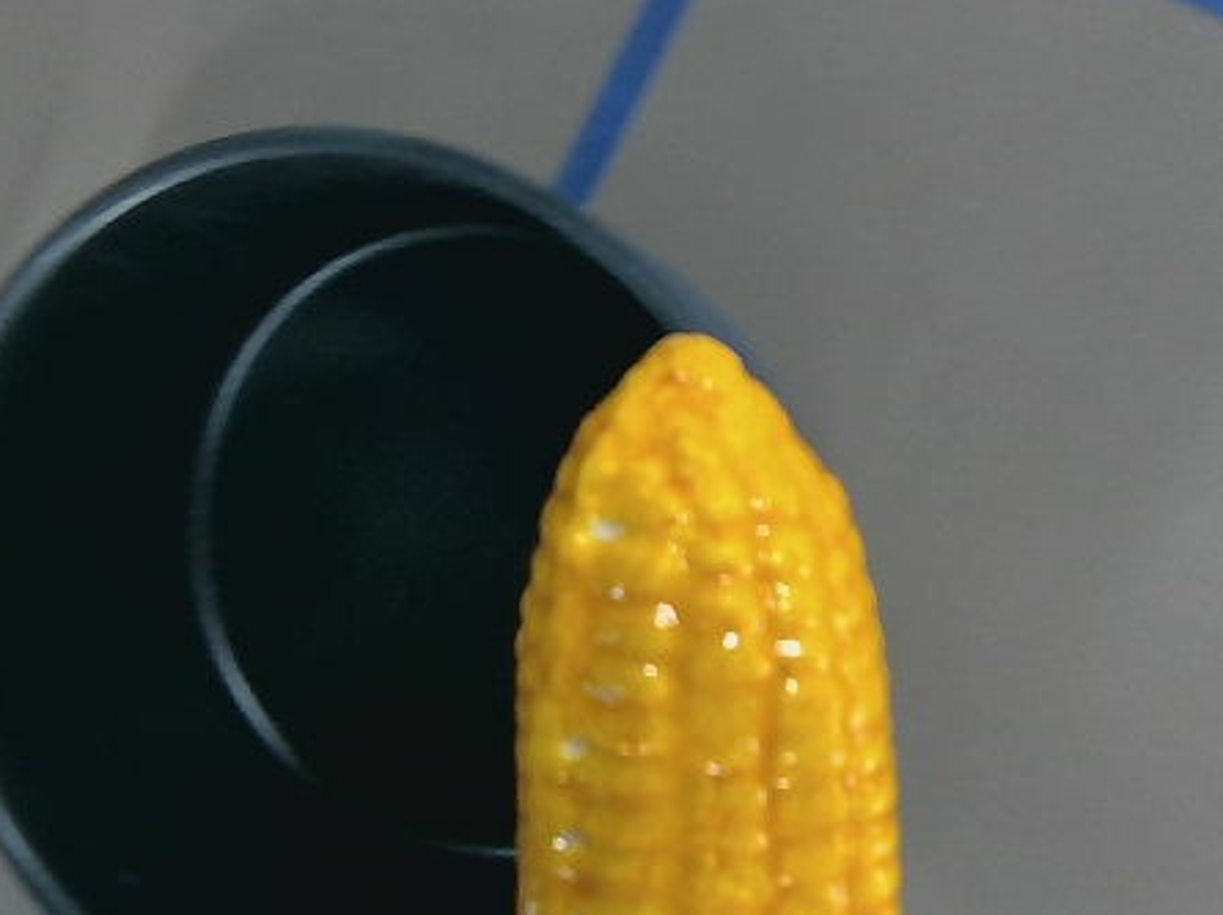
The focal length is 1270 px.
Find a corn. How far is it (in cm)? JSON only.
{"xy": [704, 713], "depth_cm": 12.7}
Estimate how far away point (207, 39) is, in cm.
32.5
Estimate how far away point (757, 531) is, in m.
0.131
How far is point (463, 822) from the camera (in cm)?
31.3
